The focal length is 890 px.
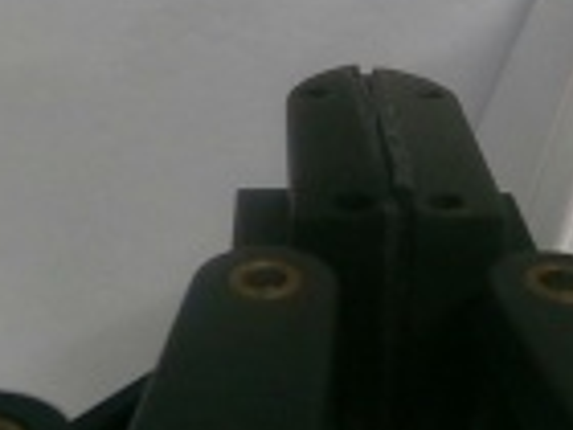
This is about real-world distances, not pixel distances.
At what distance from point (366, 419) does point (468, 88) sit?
80mm

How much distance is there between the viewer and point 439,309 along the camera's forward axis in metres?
0.085

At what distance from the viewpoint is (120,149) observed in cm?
14.1

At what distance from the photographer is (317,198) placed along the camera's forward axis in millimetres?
87

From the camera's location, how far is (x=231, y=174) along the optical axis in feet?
0.471

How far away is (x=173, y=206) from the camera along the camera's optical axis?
0.141 metres

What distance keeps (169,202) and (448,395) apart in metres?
0.067

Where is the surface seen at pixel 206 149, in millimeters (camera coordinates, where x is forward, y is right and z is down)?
(143, -13, -11)

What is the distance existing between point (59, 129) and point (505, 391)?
0.089 meters

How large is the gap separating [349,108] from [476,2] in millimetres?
62

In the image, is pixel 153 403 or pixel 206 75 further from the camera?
pixel 206 75

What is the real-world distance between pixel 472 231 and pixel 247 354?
27 mm

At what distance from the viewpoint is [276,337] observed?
71 millimetres

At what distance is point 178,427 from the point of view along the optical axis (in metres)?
0.062

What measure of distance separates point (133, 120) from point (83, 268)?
0.025 metres

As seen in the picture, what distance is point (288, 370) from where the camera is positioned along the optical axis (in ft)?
0.221

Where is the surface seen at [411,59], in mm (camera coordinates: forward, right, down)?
(152, 22, -27)

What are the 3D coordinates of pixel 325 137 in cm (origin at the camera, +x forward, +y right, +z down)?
(9.8, 0.4, -0.9)

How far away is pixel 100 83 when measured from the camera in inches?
5.61
